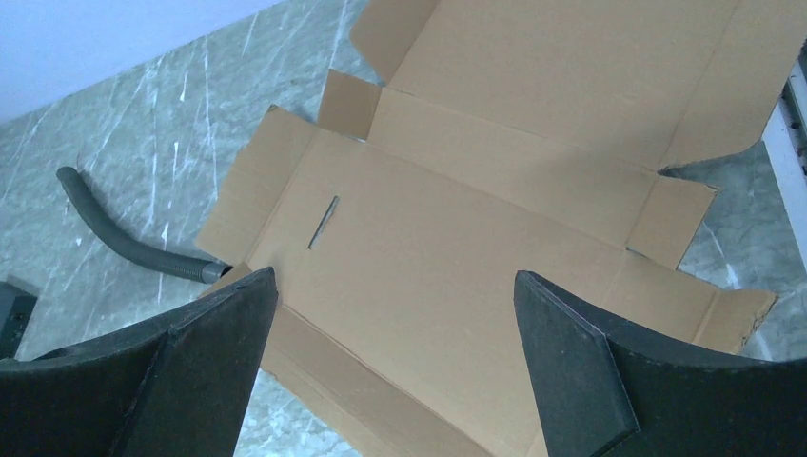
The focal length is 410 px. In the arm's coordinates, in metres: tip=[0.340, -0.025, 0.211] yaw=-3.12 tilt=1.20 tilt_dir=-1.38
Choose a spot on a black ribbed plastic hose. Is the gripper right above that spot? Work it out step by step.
Black ribbed plastic hose: pixel (200, 270)
Going straight down, the gripper lands at: (506, 317)
Error right in the picture ≈ -0.317 m
Error up in the picture ≈ 0.056 m
Picture right, in the arm's axes = (cos(yaw), sin(yaw)) = (cos(-3.12), sin(-3.12)) = (-1.000, -0.022)
Picture up, in the arm's axes = (-sin(yaw), cos(yaw)) = (0.022, -1.000)
Move = error right * picture right + error up * picture up = -0.317 * (-1.000, -0.022) + 0.056 * (0.022, -1.000) = (0.318, -0.049) m
New position = tip + move = (0.340, -0.025) + (0.318, -0.049) = (0.658, -0.074) m
Length of the move = sqrt(0.318^2 + (-0.049)^2) = 0.322 m
Lined up (within 0.02 m)? 0.322 >= 0.02, so no
